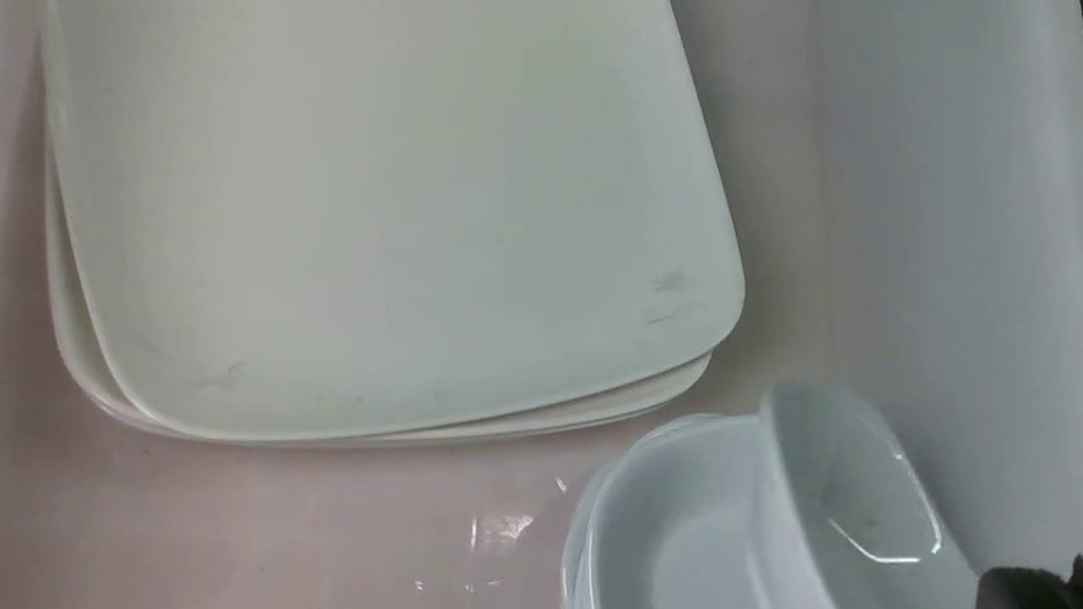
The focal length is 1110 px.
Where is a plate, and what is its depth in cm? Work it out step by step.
Position in the image: (399, 208)
Endpoints: (62, 180), (713, 158)
Span in the image = √((713 - 62)² + (180 - 158)²) = 651 px
Physical span ≈ 23.9 cm
Distance = focal length · physical span / span in the image = 1110 · 23.9 / 651 = 40.8 cm
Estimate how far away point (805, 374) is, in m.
0.492
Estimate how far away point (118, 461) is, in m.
0.391
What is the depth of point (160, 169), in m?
0.403
